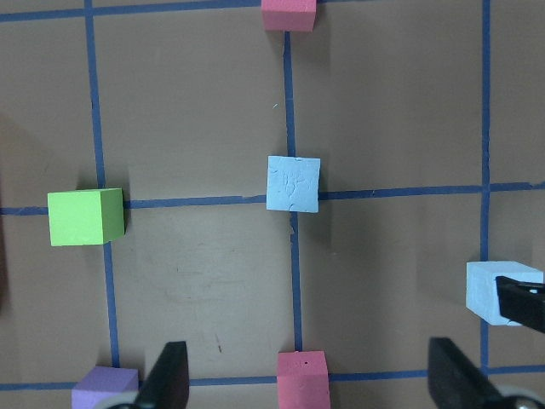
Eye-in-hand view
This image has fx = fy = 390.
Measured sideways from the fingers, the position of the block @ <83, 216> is 23.2 cm to the left.
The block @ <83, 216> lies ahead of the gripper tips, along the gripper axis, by 29.2 cm.
